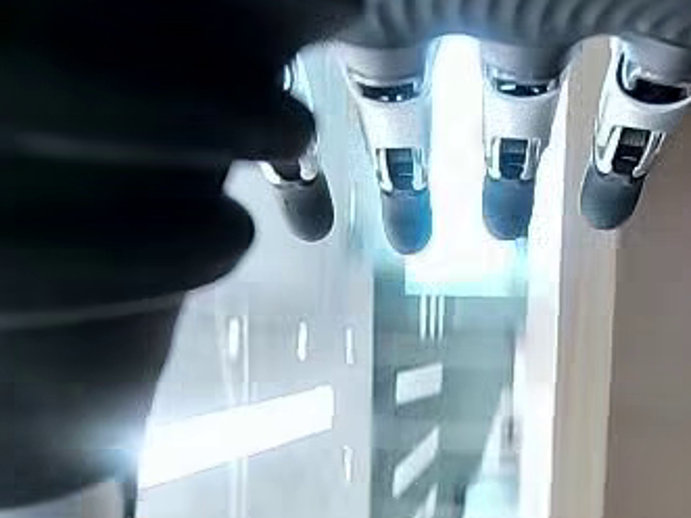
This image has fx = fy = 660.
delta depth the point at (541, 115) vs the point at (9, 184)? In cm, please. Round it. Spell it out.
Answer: Twelve centimetres
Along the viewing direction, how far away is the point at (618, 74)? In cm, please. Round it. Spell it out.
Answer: Fourteen centimetres
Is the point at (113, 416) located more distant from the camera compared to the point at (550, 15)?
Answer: No
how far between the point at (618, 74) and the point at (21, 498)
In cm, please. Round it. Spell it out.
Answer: Thirteen centimetres
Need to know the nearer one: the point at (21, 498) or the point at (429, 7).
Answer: The point at (21, 498)
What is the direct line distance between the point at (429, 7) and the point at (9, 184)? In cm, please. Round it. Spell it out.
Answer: Six centimetres
